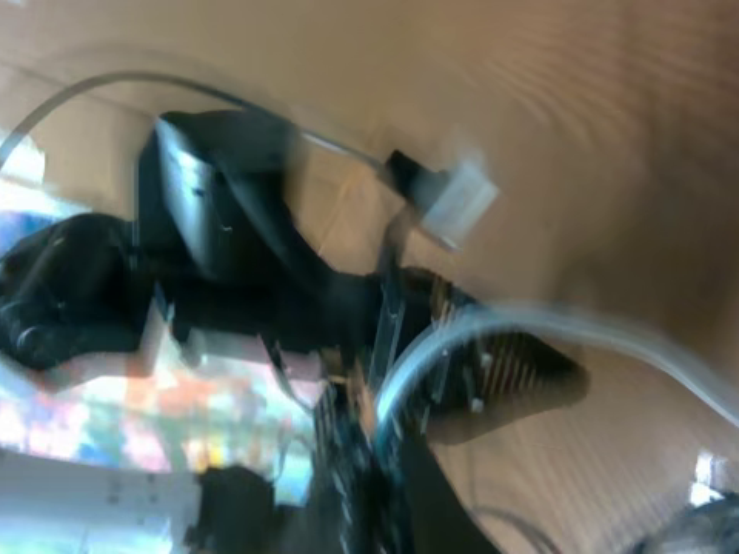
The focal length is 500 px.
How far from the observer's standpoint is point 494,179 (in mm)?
423

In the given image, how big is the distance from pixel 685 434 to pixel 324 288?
17.8cm

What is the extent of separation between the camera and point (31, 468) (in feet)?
1.169

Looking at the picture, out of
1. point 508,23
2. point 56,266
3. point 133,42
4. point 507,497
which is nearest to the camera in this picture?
point 56,266

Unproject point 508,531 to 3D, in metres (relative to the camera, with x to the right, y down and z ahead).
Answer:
(0.087, 0.159, 0.313)

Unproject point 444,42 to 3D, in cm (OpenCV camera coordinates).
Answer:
(8.9, -28.1, 59.6)

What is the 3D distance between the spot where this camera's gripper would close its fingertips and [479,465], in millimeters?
289

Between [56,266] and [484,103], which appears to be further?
[484,103]

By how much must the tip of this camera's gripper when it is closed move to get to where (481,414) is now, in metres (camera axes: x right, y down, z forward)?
(0.052, 0.027, 0.130)

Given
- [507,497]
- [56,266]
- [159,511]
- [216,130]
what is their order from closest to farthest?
[216,130] → [56,266] → [507,497] → [159,511]

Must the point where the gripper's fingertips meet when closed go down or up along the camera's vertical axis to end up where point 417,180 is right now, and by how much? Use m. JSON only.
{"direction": "up", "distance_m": 0.082}

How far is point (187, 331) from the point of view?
0.235 m

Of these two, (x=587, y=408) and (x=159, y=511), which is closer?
(x=587, y=408)

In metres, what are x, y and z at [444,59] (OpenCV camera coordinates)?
(0.087, -0.255, 0.584)

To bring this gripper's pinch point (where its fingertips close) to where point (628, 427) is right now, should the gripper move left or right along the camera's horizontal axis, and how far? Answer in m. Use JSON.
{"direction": "right", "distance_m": 0.133}

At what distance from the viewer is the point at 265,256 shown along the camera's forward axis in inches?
8.80

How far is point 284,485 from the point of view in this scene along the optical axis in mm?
469

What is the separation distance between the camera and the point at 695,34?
27.4cm

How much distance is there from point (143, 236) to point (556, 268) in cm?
24.9

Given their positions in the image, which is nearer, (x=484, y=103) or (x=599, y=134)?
(x=599, y=134)

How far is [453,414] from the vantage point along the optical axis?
221 mm

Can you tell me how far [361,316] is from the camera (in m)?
0.241

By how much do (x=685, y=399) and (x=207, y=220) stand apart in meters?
0.228

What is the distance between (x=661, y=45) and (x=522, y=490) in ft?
0.919

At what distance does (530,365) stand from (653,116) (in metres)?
0.169

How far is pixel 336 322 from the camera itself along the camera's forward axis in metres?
0.241

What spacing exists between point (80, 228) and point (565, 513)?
294mm
